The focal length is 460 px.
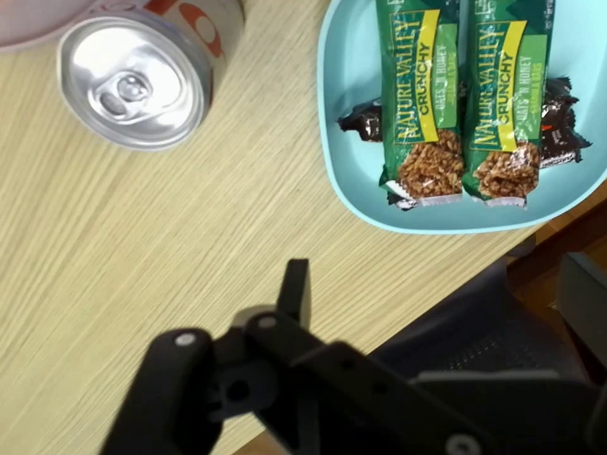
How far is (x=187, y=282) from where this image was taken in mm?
409

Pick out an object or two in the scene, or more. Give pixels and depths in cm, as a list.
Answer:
- silver Coke can (132, 83): 18.4 cm
- turquoise dish (350, 183): 31.0 cm

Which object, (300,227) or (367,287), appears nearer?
(300,227)

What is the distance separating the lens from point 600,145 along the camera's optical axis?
0.912 feet

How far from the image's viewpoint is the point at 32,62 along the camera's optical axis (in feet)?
0.95

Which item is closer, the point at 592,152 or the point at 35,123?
the point at 592,152

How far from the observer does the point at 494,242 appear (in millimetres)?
362

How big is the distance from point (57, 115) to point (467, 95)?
0.845ft

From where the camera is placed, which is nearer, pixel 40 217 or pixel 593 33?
pixel 593 33

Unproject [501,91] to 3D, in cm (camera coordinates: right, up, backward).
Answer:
(10.3, 7.1, -23.0)

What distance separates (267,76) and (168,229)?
0.493 ft

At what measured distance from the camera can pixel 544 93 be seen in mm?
251

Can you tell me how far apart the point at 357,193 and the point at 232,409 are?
0.22 meters

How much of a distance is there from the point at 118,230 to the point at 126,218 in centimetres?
1.5

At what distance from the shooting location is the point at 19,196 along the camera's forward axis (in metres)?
0.36

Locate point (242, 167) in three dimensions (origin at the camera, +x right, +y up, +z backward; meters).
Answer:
(-0.042, 0.043, -0.330)

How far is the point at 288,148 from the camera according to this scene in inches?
12.52

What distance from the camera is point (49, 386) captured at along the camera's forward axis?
20.65 inches
